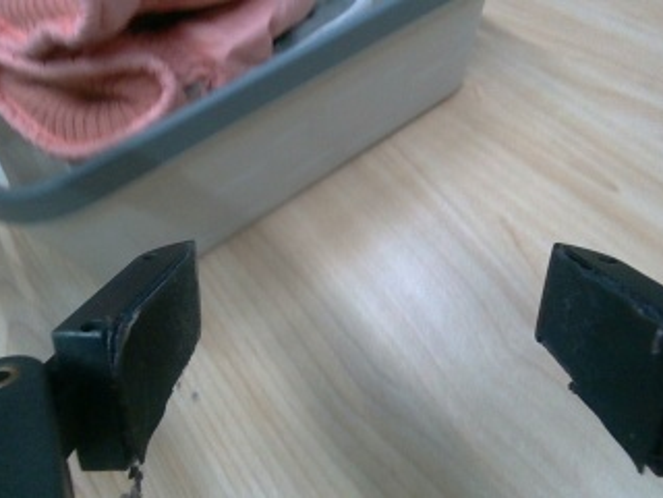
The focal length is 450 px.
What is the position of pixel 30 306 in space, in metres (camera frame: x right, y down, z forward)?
(-0.152, 0.029, 0.223)

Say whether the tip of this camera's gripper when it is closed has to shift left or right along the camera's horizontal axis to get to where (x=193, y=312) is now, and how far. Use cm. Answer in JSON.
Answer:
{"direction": "left", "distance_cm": 3.4}

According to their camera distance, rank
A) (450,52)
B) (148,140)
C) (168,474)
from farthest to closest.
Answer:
(450,52), (168,474), (148,140)

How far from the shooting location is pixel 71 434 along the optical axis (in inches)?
2.52

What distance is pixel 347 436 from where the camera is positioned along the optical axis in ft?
0.59

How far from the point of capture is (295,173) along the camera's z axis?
0.23 metres

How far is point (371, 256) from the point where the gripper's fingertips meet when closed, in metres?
0.11

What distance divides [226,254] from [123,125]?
7.6 cm

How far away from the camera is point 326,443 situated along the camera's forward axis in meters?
0.18

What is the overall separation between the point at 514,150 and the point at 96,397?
0.797ft

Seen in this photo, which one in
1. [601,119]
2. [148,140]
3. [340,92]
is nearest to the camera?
[148,140]

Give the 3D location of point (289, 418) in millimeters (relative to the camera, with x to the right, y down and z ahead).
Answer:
(-18, 70, 186)

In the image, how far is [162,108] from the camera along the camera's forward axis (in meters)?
0.19

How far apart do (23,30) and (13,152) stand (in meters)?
0.08

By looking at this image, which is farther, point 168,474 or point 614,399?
point 168,474

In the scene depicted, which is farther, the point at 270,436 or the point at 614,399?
the point at 270,436

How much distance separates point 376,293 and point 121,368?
15.8cm

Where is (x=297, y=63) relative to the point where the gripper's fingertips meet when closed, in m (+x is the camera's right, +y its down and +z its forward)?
(-0.020, -0.076, 0.057)

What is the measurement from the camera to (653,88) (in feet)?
0.87

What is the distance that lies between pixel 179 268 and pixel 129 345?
0.02 m

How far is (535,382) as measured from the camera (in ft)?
0.61

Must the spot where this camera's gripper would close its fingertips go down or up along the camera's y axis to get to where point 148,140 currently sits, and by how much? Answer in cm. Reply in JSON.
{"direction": "up", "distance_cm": 4.4}

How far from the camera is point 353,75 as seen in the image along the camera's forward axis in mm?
198

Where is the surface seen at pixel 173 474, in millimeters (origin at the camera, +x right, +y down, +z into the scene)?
(-64, 90, 179)

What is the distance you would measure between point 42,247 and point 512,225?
248mm

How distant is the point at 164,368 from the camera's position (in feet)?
0.25

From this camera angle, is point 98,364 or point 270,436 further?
point 270,436
